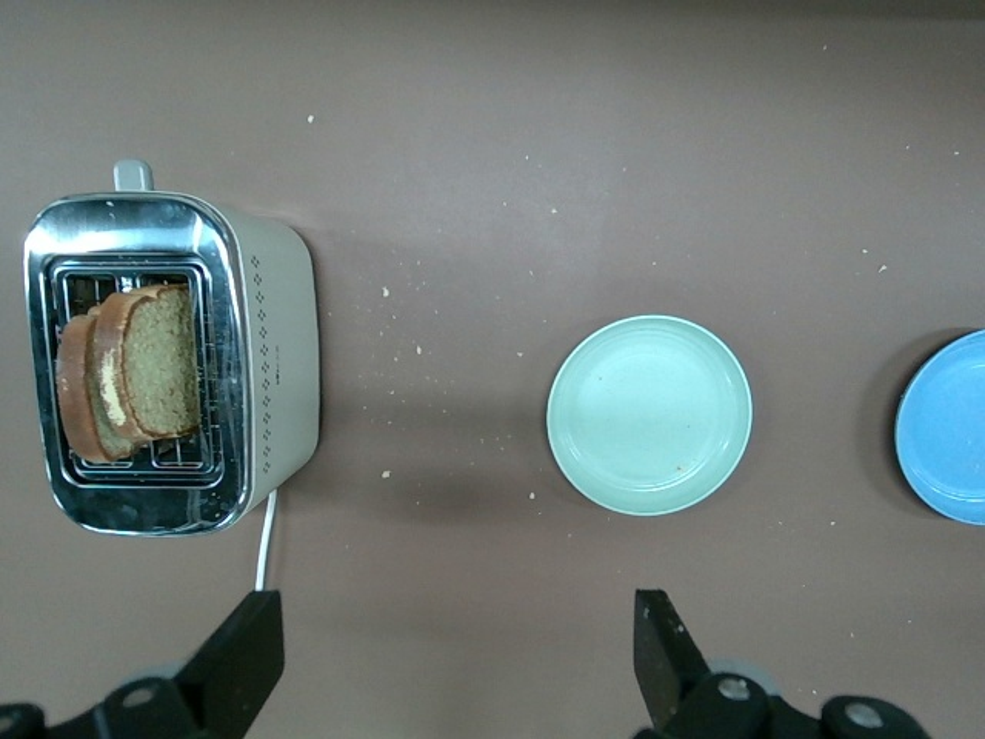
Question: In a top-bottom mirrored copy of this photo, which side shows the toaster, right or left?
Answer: left

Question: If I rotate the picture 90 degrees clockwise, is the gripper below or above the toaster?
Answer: below

